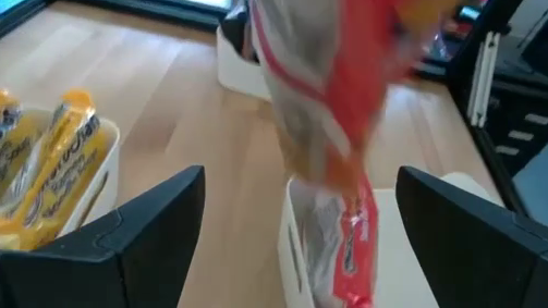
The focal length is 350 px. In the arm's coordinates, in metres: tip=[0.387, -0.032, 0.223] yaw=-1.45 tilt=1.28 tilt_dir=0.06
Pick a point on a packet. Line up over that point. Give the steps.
Packet: at (25, 223)
Going straight down, the gripper lands: below the image
Gap right in the image ≈ -0.134 m
Gap up in the image ≈ 0.056 m
Image right, in the arm's axes = (cos(yaw), sin(yaw)) = (cos(-1.45), sin(-1.45)) = (0.121, -0.993)
Image up, in the arm's axes = (-sin(yaw), cos(yaw)) = (0.993, 0.121)
Move = gap right * image right + gap up * image up = -0.134 * (0.121, -0.993) + 0.056 * (0.993, 0.121) = (0.039, 0.140) m
New position = tip + move = (0.387, -0.032) + (0.039, 0.140) = (0.426, 0.108) m
Distance to move = sqrt(0.039^2 + 0.140^2) = 0.145 m
Lined up to begin with (within 0.02 m)? 0.145 >= 0.02, so no
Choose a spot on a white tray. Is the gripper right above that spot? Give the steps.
White tray: at (402, 290)
Going straight down, the gripper lands: below the image
Gap right in the image ≈ 0.167 m
Gap up in the image ≈ 0.093 m
Image right, in the arm's axes = (cos(yaw), sin(yaw)) = (cos(-1.45), sin(-1.45)) = (0.121, -0.993)
Image up, in the arm's axes = (-sin(yaw), cos(yaw)) = (0.993, 0.121)
Move = gap right * image right + gap up * image up = 0.167 * (0.121, -0.993) + 0.093 * (0.993, 0.121) = (0.113, -0.155) m
New position = tip + move = (0.387, -0.032) + (0.113, -0.155) = (0.500, -0.187) m
Distance to move = sqrt(0.113^2 + (-0.155)^2) = 0.192 m
Lined up (within 0.02 m)? 0.192 >= 0.02, so no
